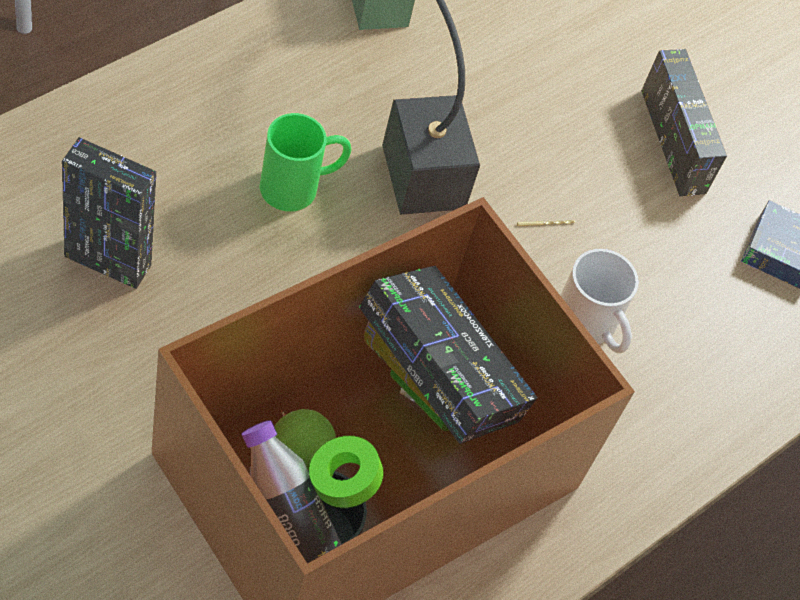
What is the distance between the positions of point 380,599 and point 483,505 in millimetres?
156

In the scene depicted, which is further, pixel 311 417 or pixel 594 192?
pixel 594 192

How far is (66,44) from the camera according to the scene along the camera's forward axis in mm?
2982

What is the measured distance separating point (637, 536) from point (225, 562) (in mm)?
445

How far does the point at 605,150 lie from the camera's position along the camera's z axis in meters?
2.01

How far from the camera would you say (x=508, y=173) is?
1.97 m

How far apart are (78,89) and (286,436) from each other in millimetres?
547

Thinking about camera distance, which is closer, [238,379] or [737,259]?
[238,379]

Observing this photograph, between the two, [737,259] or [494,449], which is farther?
[737,259]

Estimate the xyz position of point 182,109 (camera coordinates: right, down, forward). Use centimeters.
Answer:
(-26.1, -22.9, 194.3)

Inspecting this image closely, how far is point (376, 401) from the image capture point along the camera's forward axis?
1770 mm

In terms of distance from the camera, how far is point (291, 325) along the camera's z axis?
1.63 m

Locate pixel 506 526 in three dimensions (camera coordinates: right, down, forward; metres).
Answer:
(0.112, 0.239, 1.706)

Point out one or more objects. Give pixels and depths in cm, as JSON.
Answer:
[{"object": "bottle", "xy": [290, 492], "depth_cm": 151.3}, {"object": "box", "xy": [683, 122], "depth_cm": 196.0}]

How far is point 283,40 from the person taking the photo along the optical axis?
6.642 ft

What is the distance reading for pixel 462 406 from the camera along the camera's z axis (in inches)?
61.35

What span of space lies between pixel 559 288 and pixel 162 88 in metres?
0.54

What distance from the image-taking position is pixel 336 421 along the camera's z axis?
1.75 metres
